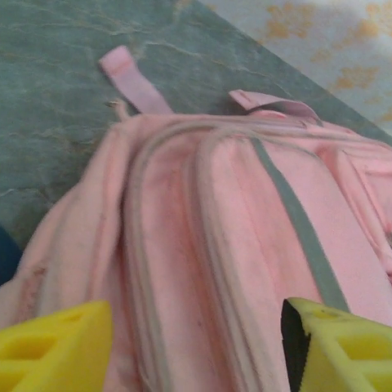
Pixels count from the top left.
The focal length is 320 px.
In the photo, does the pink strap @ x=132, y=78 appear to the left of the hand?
Yes.

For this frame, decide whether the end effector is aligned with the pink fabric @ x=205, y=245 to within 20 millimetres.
Yes.

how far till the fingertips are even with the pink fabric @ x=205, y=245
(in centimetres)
Approx. 4.9 centimetres.

